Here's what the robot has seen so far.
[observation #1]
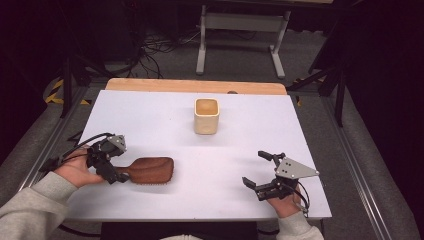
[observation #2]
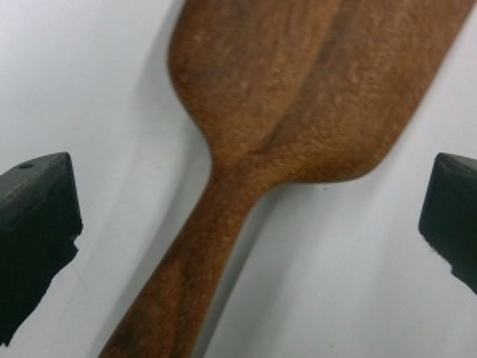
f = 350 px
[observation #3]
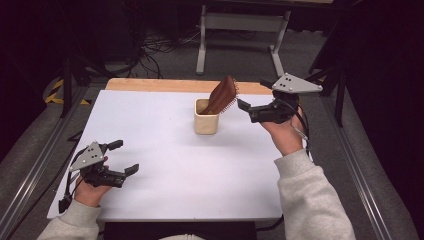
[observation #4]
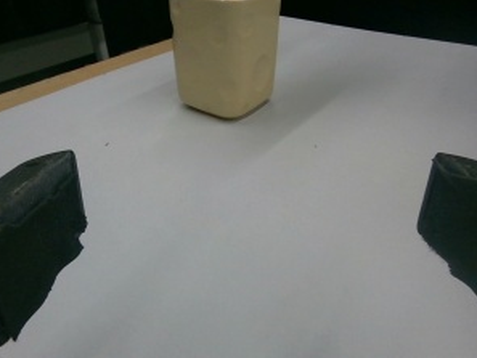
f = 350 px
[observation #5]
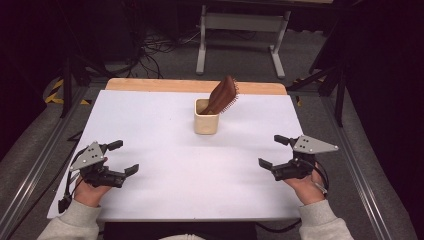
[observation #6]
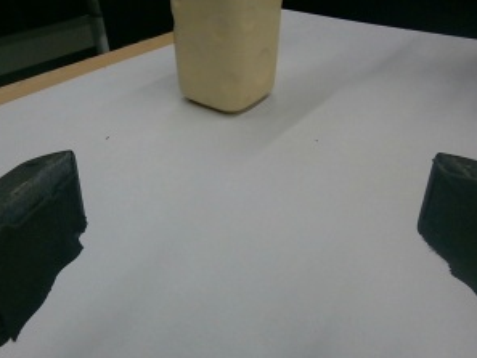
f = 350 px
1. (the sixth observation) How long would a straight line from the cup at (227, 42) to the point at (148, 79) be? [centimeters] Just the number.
15.3
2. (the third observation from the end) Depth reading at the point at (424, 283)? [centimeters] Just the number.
19.6
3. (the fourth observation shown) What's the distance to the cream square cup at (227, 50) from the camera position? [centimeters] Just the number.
29.4
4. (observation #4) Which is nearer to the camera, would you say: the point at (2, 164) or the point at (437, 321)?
point at (437, 321)
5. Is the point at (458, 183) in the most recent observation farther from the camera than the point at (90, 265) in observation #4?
No.
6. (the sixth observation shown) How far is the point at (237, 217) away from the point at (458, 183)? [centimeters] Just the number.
16.8
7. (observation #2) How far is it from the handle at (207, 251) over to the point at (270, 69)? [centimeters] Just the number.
5.9
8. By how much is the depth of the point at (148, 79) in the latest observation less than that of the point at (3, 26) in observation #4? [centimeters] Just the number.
94.3
